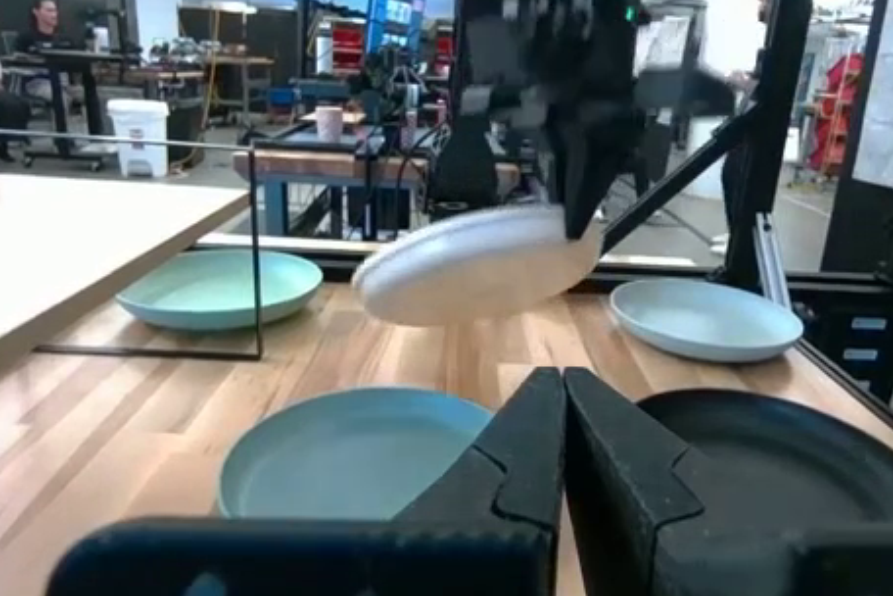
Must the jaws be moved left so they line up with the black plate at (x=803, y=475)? no
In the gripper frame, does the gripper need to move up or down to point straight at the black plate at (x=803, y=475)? down
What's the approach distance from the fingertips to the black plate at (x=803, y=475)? 0.265 metres
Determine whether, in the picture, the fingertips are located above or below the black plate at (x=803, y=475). above
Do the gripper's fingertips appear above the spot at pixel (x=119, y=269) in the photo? no
